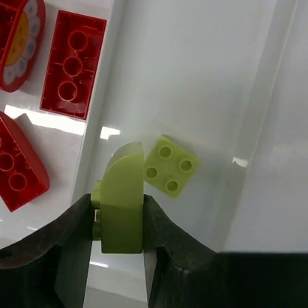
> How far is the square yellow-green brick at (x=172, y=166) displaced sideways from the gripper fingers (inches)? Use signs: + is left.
-1.3
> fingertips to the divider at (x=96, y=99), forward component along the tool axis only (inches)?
2.7
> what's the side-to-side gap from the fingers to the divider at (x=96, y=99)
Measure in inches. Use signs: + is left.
+0.6
